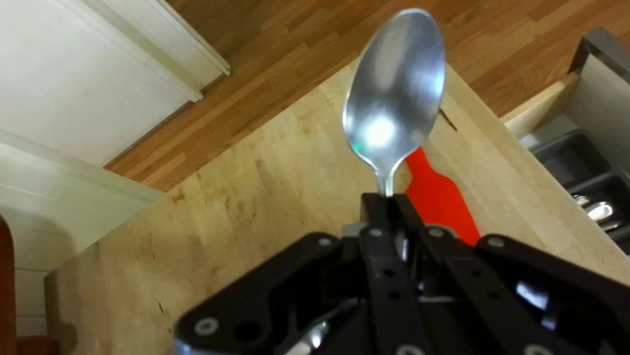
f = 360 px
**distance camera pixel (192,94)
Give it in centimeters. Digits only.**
183.2

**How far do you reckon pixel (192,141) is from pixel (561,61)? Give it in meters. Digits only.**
1.590

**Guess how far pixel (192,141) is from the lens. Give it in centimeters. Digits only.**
181.1

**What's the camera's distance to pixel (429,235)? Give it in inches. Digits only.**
4.9

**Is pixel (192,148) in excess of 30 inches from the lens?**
yes

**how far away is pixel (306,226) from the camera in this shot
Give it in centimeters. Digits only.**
41.9

